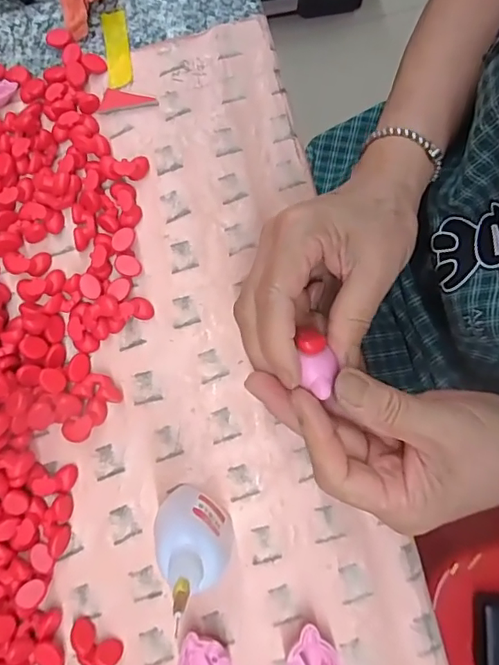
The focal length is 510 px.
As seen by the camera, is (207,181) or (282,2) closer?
(207,181)

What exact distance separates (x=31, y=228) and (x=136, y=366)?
0.113m

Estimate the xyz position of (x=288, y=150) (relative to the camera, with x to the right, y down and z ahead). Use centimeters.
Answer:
(2.6, -12.6, 33.1)

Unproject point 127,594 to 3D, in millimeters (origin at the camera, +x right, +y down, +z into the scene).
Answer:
(-74, 148, 337)

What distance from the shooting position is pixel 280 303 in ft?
0.831

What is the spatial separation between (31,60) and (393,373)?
1.187ft

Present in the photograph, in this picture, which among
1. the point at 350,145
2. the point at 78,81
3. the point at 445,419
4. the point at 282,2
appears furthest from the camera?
the point at 282,2

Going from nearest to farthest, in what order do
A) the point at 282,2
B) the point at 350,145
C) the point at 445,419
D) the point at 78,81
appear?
1. the point at 445,419
2. the point at 78,81
3. the point at 350,145
4. the point at 282,2

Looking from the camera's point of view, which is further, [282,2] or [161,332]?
[282,2]

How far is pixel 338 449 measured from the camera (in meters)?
0.270

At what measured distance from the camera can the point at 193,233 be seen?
1.074 ft

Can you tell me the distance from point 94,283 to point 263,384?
125mm

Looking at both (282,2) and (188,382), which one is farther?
(282,2)

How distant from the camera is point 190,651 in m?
0.327

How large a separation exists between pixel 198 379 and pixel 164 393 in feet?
0.076

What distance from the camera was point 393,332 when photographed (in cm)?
42.1

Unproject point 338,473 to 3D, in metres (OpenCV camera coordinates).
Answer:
(0.042, 0.063, 0.269)

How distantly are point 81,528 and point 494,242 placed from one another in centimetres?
29.9

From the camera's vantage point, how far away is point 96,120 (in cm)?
32.6

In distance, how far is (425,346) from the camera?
1.328ft

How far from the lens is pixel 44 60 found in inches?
13.08

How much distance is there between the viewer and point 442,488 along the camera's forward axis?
27.4 cm

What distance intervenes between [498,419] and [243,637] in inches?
7.57
